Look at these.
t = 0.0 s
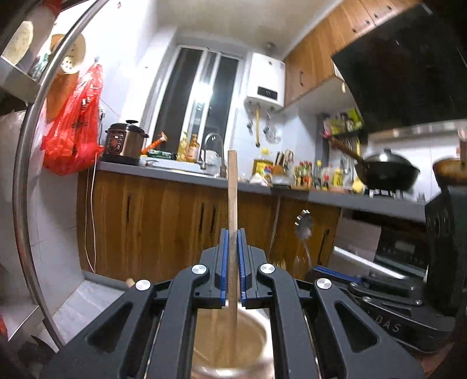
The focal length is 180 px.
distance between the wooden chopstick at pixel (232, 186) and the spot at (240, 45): 209cm.
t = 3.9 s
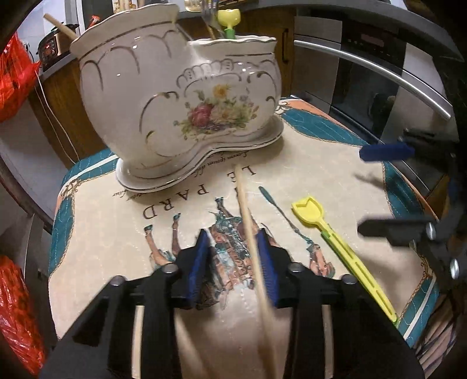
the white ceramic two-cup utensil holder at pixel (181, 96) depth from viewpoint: 10cm.
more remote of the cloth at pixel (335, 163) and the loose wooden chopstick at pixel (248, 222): The cloth.
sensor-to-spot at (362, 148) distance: 14cm.
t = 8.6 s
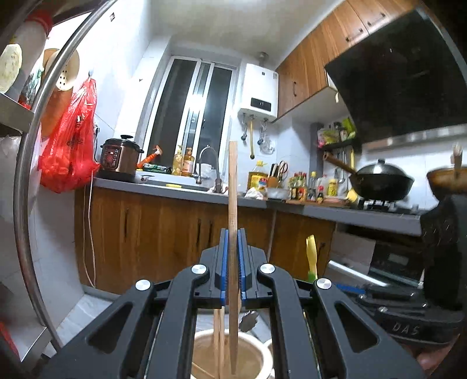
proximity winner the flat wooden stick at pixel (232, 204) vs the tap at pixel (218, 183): The flat wooden stick.
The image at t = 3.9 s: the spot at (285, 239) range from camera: 13cm.
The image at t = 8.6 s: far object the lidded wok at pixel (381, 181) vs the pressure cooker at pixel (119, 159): The pressure cooker.
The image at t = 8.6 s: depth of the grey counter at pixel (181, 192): 90cm.
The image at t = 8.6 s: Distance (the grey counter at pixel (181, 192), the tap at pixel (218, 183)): 51cm.
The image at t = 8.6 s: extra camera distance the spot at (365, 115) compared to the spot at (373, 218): 40cm.
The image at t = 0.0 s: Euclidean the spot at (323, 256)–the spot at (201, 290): 68cm.
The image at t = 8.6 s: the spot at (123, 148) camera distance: 94cm.
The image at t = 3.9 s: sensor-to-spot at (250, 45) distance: 10cm.
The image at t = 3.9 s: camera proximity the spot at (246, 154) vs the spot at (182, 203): The spot at (182, 203).
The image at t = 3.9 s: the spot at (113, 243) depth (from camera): 13cm.
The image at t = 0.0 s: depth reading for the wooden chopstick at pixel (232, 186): 14cm.
